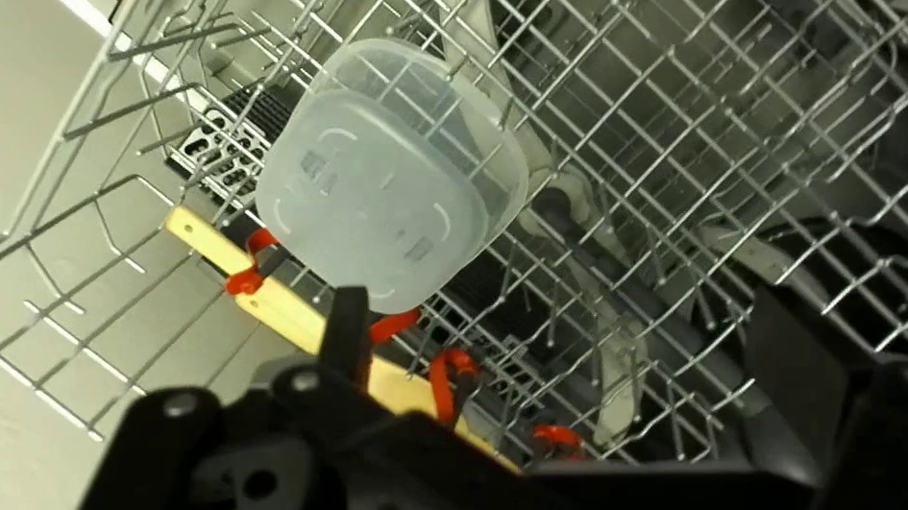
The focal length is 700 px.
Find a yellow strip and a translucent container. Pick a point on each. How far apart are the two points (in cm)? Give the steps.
Yellow strip: at (274, 304), depth: about 58.1 cm
Translucent container: at (393, 180), depth: about 42.5 cm
Offset across the image: about 13.8 cm
Depth offset = 58.1 - 42.5 = 15.6 cm
Straight-line distance = sqrt(offset across the image^2 + depth offset^2) = sqrt(13.8^2 + 15.6^2) = 20.8 cm
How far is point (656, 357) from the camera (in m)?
0.549
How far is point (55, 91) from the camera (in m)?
0.883
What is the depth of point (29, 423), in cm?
56.4
